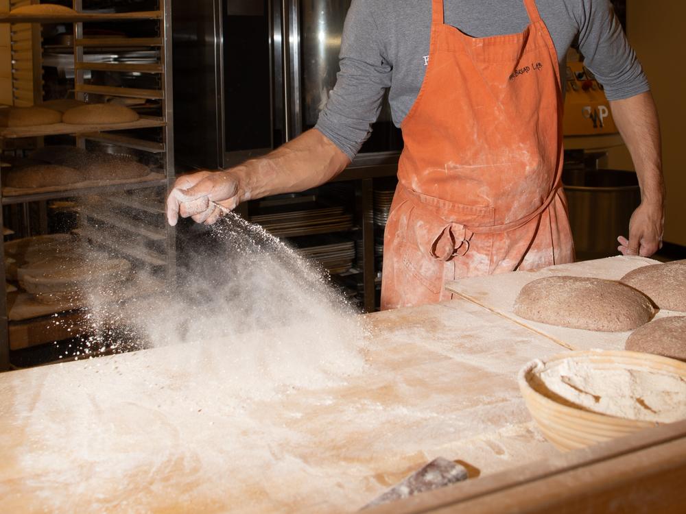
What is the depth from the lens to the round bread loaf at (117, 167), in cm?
280.3
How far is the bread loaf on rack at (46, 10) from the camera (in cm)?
267.6
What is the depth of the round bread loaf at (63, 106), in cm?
309.4
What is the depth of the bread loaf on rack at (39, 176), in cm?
262.1
